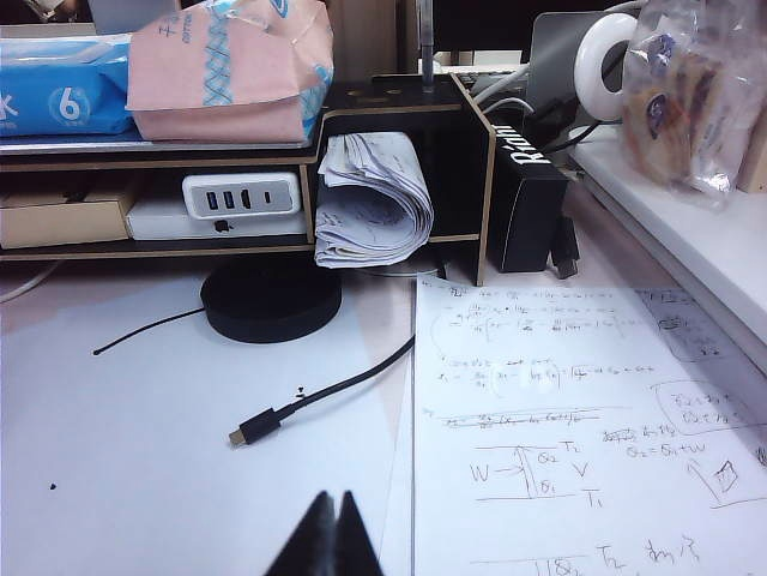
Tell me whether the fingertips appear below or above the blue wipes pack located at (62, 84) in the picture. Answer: In the picture, the fingertips are below the blue wipes pack located at (62, 84).
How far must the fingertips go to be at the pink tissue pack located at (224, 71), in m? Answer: The pink tissue pack located at (224, 71) is 0.31 meters away.
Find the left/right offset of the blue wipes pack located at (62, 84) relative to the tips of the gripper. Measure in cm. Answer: Roughly 20 centimeters left.
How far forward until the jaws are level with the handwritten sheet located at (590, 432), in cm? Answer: The handwritten sheet located at (590, 432): 15 centimeters.
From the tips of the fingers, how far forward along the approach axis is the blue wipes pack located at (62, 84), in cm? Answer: Roughly 29 centimeters ahead of the tips.
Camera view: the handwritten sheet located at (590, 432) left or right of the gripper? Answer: I'm going with right.
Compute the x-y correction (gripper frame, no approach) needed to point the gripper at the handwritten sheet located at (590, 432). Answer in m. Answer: The in-plane displacement from the gripper axis to the handwritten sheet located at (590, 432) amounts to 0.11 meters right and 0.14 meters down.
